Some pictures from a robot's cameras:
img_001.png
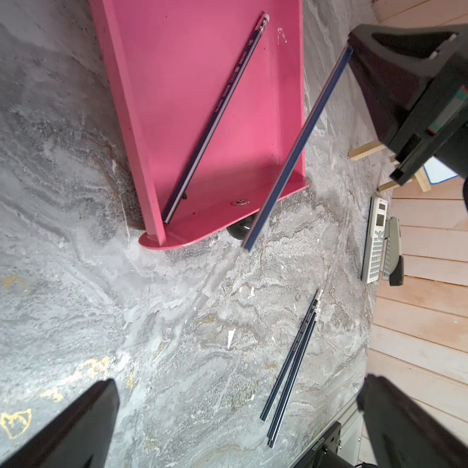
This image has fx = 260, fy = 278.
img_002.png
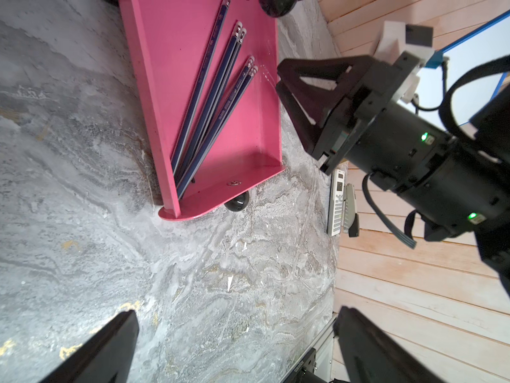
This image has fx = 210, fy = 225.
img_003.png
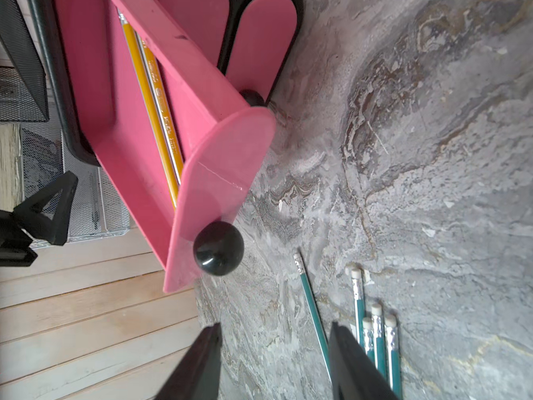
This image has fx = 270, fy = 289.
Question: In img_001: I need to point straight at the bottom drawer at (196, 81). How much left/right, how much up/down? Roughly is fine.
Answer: Translate 3 cm to the left and 10 cm up.

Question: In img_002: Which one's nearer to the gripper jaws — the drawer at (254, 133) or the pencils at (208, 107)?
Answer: That's the pencils.

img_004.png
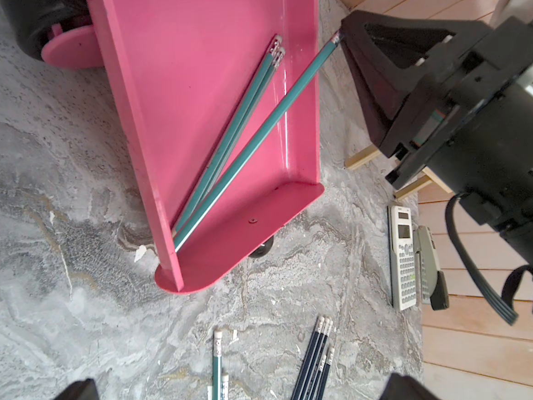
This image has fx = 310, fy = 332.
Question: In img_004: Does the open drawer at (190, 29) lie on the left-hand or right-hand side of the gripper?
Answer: Left!

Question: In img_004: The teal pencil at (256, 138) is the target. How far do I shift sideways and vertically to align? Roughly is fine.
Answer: 1 cm to the right and 4 cm up, then it's aligned.

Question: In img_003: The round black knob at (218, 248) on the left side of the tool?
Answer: Yes.

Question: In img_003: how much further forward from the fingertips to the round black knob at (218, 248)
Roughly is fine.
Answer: 6 cm.

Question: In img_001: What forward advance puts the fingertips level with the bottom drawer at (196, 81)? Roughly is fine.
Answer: I'd say 15 cm.

